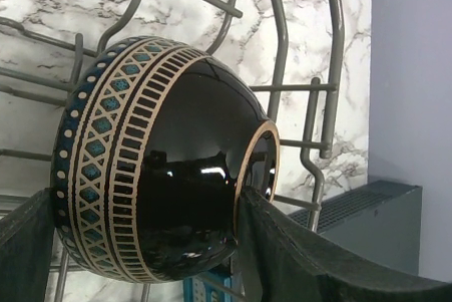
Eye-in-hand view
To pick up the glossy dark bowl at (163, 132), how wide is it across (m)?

0.09

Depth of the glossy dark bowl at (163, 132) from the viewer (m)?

0.13

